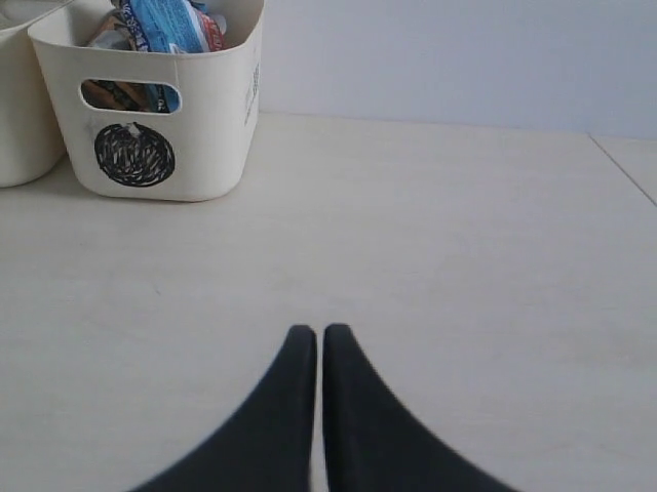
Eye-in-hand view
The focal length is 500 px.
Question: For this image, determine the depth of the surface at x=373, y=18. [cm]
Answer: 59.1

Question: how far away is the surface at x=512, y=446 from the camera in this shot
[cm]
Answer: 29.5

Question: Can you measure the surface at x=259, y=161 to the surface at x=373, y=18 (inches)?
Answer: 8.5

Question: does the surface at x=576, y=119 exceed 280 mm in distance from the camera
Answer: Yes

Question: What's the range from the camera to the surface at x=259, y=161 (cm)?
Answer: 55.5

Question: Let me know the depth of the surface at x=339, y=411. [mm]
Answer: 80

